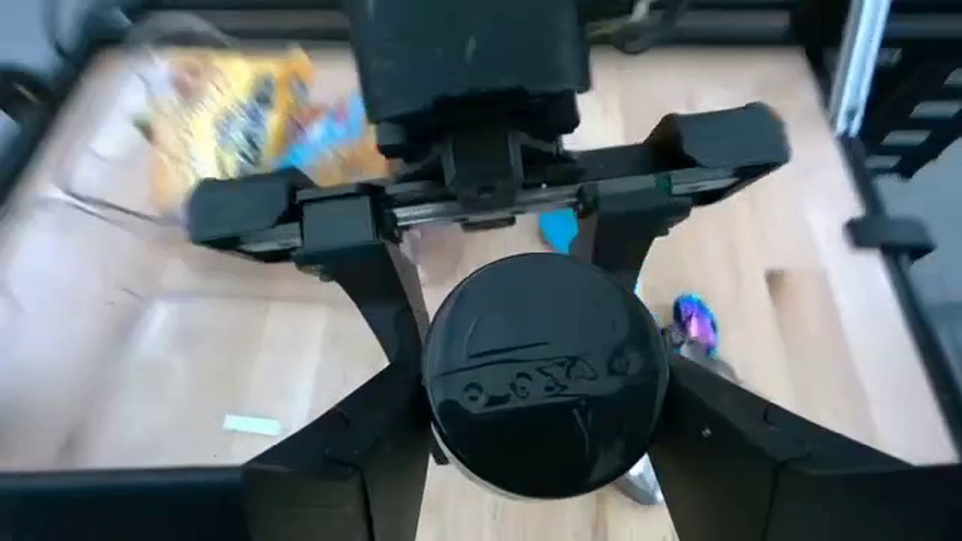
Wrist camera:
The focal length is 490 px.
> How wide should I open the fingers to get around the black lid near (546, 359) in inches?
1.6 inches
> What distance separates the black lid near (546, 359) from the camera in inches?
3.3 inches
